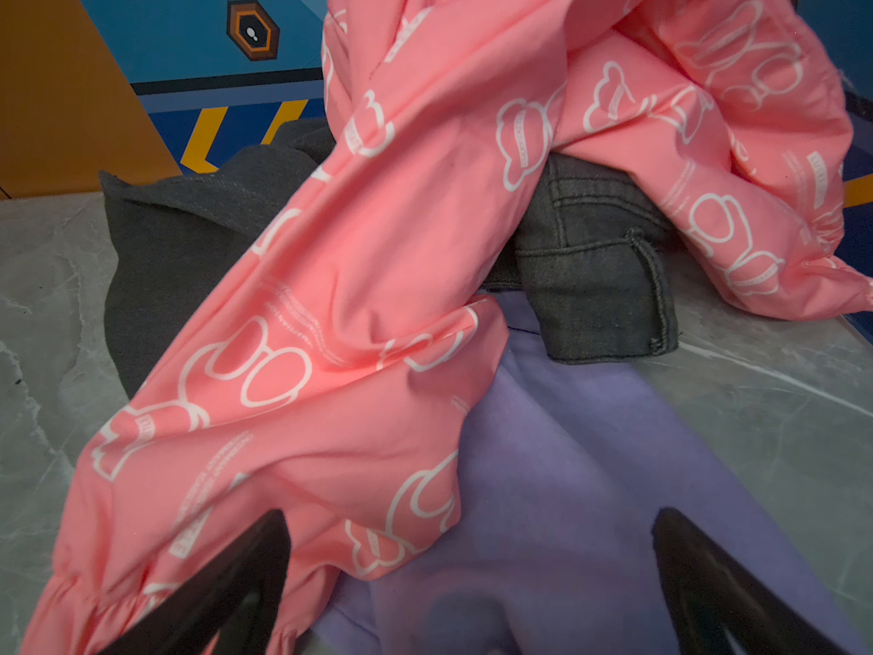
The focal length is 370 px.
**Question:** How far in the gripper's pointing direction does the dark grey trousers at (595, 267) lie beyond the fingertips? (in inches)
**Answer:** 3.5

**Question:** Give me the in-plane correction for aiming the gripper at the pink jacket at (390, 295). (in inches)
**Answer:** left 1.0, up 1.4

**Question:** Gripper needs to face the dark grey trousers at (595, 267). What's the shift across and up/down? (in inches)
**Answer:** right 2.2, up 1.3

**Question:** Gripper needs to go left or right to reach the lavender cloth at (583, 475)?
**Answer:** right

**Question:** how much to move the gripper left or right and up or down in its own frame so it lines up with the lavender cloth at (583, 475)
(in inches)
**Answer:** right 1.7, down 0.9

